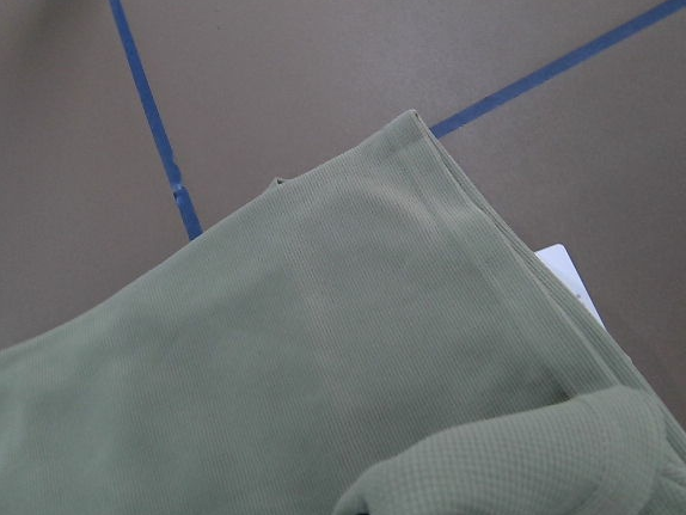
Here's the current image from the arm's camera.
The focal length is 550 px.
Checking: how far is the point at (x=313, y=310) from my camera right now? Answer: 31.4 centimeters
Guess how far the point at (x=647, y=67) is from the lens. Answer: 32.5 centimeters
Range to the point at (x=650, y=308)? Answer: 27.3 centimeters
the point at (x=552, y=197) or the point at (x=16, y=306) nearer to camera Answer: the point at (x=552, y=197)
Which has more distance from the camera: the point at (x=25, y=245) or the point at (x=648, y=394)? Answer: the point at (x=25, y=245)
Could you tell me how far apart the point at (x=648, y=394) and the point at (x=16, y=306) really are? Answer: 38.3 centimeters
